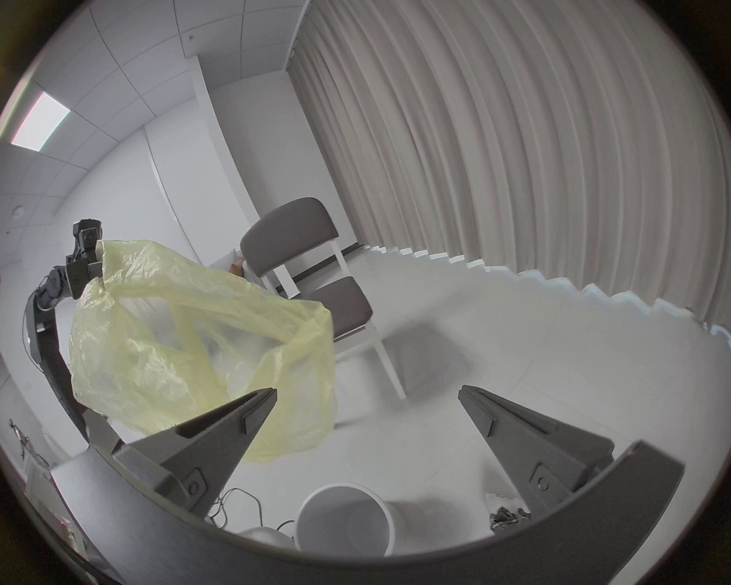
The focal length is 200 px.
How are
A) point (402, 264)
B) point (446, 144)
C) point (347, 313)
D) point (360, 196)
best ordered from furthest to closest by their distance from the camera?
point (360, 196), point (402, 264), point (446, 144), point (347, 313)

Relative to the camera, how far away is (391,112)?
1.16 m

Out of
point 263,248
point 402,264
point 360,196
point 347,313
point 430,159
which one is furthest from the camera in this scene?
point 360,196

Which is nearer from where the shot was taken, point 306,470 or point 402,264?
point 306,470

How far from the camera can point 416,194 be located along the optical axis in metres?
1.47

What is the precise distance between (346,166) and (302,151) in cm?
76.0

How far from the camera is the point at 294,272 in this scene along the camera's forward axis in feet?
8.60

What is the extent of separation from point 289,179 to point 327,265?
1.28m

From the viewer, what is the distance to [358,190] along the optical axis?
2.08 meters

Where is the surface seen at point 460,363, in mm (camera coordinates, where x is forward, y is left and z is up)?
(750, -400, -296)

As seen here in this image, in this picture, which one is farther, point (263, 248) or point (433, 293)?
point (433, 293)

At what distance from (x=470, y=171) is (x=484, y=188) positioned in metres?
0.13

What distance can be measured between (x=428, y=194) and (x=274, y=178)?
1.92m

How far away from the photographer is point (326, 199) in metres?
2.53

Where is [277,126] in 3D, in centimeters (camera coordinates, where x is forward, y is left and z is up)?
(195.7, 113.4, 216.4)

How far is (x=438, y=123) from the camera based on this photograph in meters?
0.93

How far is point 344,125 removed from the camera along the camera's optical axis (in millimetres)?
1618

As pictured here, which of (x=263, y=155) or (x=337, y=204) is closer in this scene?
(x=263, y=155)

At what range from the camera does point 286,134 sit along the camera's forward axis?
6.691ft

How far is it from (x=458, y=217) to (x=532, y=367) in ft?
3.36

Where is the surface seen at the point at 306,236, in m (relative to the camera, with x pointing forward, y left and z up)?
(0.740, 0.230, 0.222)

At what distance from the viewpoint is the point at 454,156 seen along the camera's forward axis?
1.02 meters

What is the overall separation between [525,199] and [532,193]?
0.163 feet
